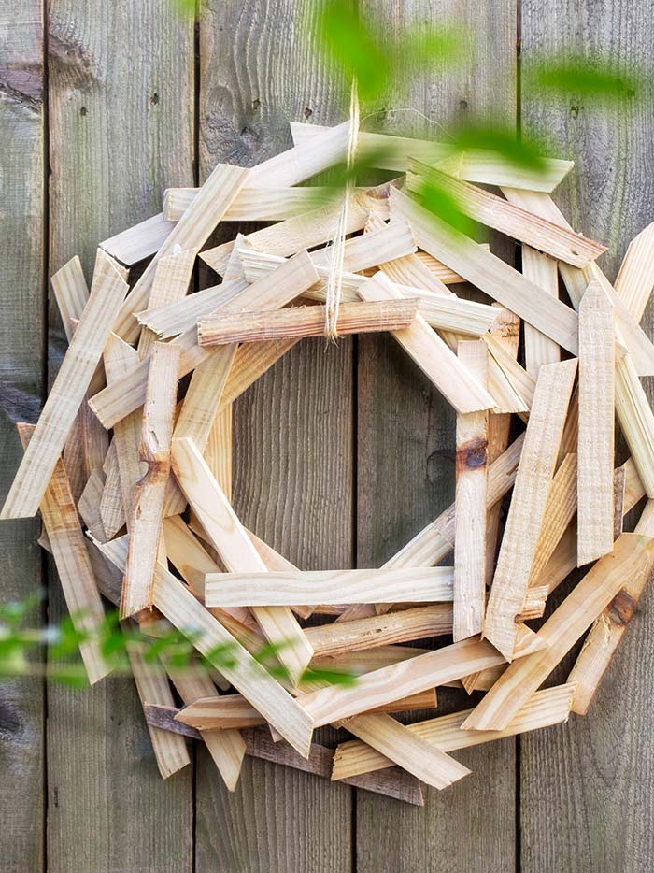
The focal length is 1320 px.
With the gripper opened to 4 cm, will the splintered wood piece seen at (529, 505) fit between the fingers? Answer: Yes.
With the gripper opened to 1.1 cm, will the wood stick seen at (472, 506) fit between the fingers? Answer: No.
Compute the norm of the vector from the piece of string seen at (341, 226) to the splintered wood piece seen at (529, 505). Answer: 23.0 cm.
Please tell me how long the wood stick seen at (472, 506) is. Answer: 20.2 cm.
Give an estimate of the overall length of the splintered wood piece seen at (529, 505). Answer: 20.1 cm.
What's the depth to the splintered wood piece seen at (529, 505)? Answer: 90.3 cm.
